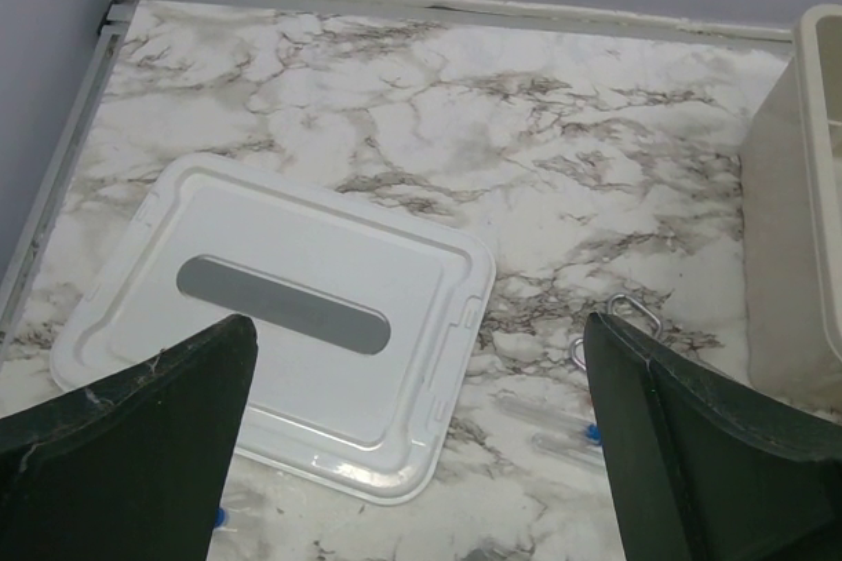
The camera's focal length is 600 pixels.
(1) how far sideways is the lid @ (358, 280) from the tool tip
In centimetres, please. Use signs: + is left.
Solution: +6.3
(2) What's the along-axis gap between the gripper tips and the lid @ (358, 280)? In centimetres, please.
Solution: 20.2
